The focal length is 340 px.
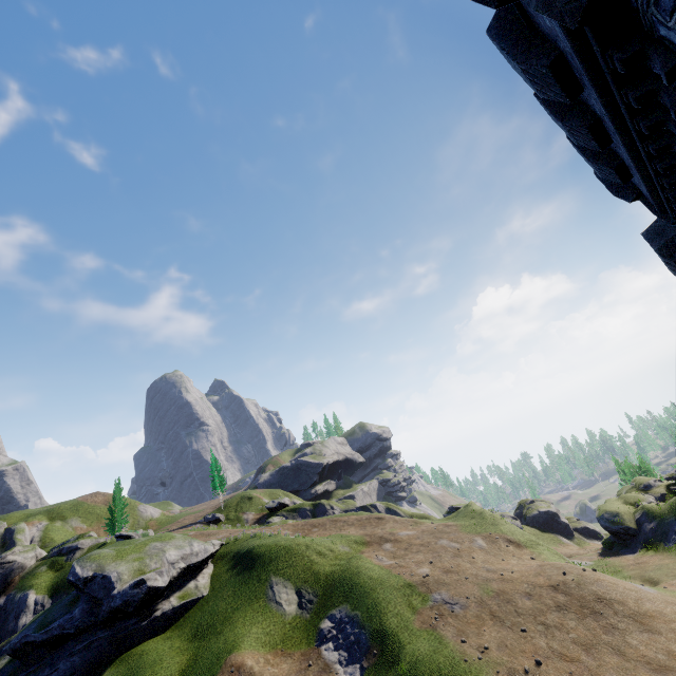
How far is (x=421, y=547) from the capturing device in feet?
94.5

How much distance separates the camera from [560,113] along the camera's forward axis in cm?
790

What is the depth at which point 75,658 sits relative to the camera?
79.2 feet

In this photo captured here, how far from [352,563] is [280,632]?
6962 millimetres

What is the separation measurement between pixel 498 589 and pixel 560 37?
25.9 meters

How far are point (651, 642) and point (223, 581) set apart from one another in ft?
96.1

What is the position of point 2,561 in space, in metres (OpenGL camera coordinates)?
(-38.29, -25.51, -38.59)

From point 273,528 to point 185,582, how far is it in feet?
42.3

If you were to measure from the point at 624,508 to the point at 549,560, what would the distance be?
15635 millimetres

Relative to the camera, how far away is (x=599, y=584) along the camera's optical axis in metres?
18.5

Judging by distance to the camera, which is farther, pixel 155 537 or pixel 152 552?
pixel 155 537

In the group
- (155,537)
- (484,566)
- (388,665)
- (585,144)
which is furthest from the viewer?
(155,537)

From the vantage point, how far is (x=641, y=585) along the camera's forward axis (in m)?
20.3

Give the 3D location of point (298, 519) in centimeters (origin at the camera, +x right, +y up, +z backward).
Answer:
(-598, -2737, -5106)

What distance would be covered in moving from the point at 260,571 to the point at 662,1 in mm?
35855

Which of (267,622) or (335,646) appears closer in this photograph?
(335,646)

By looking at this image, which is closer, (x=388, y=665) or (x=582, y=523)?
(x=388, y=665)

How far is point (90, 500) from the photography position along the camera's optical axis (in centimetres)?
6225

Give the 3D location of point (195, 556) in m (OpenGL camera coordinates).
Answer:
(-13.10, -20.12, -31.17)

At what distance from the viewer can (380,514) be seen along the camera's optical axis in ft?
130

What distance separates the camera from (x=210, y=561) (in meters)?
34.5

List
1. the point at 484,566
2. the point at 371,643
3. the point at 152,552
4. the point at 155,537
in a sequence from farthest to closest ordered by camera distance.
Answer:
the point at 155,537, the point at 152,552, the point at 484,566, the point at 371,643

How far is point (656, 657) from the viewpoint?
14047 mm
